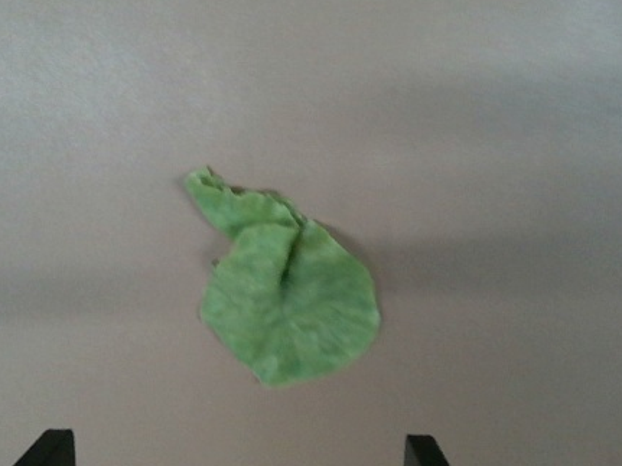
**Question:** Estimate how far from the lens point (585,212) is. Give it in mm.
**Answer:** 341

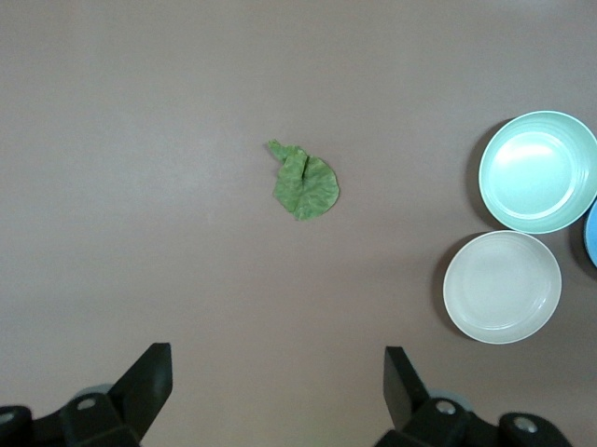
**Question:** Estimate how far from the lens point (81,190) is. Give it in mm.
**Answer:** 623

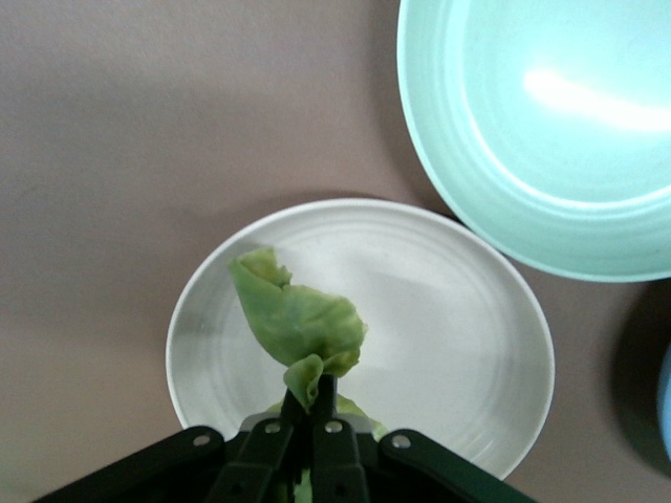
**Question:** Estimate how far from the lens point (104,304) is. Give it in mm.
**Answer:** 229

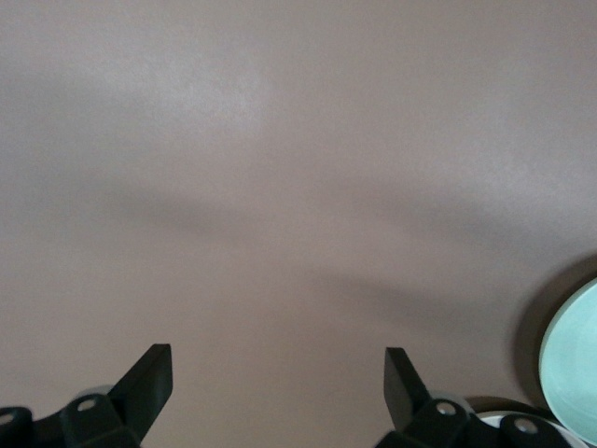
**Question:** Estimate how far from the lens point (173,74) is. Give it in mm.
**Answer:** 319

